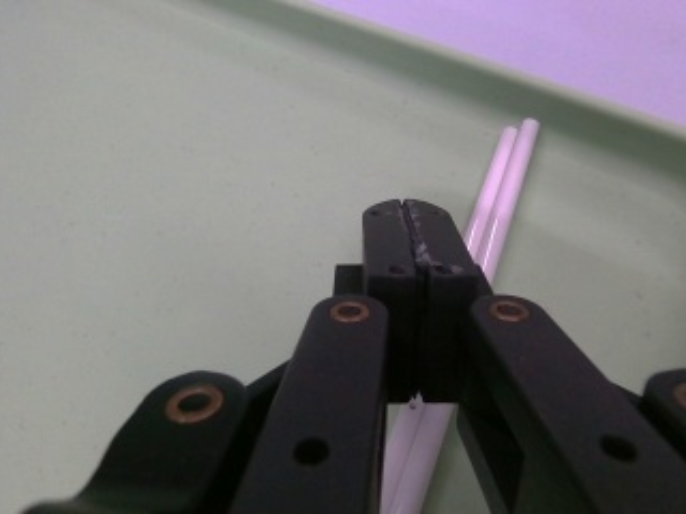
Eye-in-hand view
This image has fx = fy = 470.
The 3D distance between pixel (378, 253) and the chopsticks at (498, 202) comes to 3.9 centimetres.
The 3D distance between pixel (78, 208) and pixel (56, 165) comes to 2.2 centimetres.
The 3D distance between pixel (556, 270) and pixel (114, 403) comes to 11.4 centimetres.
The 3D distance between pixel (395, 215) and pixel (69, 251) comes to 10.5 centimetres.
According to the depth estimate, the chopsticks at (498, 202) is 10.5 centimetres from the camera.
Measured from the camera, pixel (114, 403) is 12.4 centimetres away.
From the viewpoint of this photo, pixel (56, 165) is 16.0 centimetres away.
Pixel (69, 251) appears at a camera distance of 14.6 centimetres.
